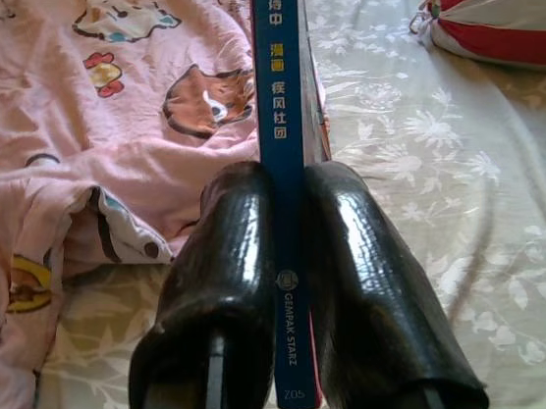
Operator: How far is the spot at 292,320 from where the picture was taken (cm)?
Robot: 9.5 cm
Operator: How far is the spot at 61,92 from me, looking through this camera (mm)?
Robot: 578 mm
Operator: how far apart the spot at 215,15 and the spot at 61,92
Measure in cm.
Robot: 33.9 cm
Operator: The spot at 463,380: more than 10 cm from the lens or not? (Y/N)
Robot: N
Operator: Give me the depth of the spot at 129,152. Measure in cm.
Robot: 40.7 cm
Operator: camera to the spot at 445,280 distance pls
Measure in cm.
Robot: 44.0 cm
